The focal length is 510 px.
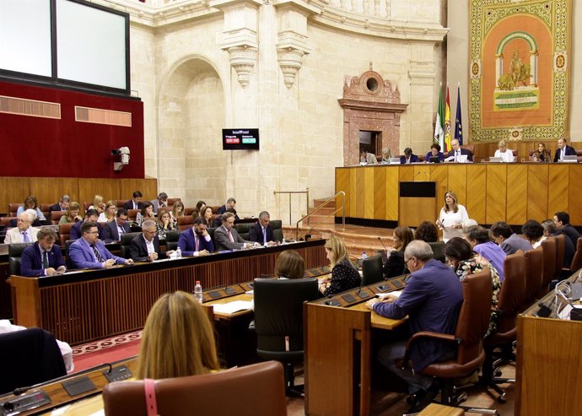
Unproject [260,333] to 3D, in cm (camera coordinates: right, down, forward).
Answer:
(-21, 87, 356)

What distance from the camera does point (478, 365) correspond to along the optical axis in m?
3.28

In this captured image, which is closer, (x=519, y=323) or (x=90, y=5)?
(x=519, y=323)

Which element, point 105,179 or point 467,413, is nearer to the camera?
point 467,413

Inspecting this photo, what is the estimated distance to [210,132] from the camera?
46.3 ft

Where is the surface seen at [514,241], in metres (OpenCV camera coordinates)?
(2.19, 0.33, 5.02)

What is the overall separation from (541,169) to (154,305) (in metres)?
8.84

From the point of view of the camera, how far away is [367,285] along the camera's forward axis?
4.25 m

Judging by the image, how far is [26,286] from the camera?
15.8ft

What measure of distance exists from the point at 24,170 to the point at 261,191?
5.16 m

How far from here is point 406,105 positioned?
14.6 metres

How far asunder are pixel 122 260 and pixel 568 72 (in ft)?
39.8

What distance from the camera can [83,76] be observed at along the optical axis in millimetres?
11938

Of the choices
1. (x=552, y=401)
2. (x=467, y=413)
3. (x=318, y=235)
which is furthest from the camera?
(x=318, y=235)

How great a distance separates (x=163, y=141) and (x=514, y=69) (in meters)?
9.68

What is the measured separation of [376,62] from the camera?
14.4m

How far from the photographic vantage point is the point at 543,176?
29.3ft

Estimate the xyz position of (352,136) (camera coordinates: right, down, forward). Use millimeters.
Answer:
(1679, -1968, 14078)

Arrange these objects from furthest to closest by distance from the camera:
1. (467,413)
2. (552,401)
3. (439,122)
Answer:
(439,122), (467,413), (552,401)

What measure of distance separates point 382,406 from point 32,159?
998cm

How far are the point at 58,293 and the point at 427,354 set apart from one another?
3.49 metres

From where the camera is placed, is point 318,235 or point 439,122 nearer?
point 318,235

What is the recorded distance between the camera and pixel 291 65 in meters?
12.1
